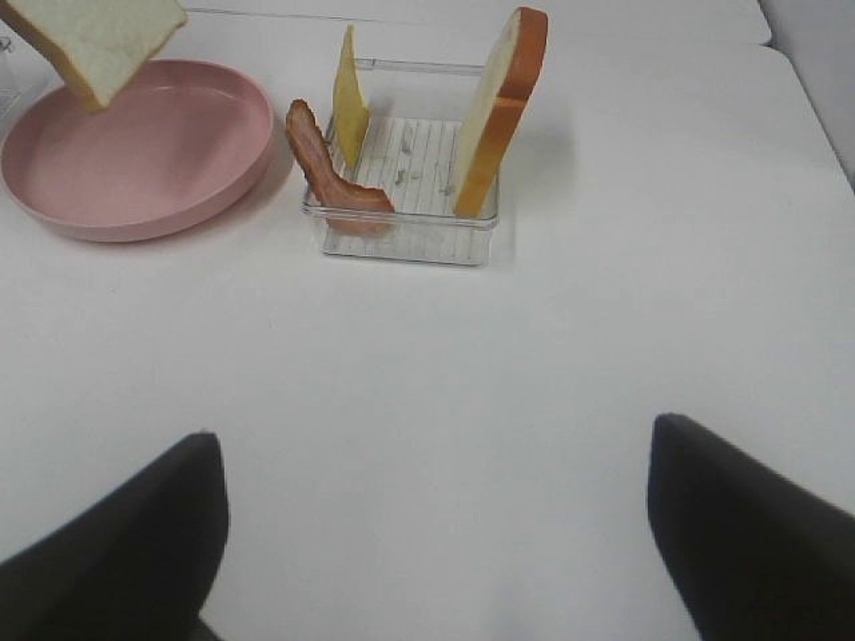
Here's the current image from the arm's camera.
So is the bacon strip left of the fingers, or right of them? left
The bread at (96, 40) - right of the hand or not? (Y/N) N.
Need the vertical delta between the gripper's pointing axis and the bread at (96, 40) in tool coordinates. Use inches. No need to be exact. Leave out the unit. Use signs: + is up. 3
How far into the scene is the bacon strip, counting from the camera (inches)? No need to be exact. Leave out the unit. 18
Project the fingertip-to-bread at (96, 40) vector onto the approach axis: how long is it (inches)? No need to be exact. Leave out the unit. 15
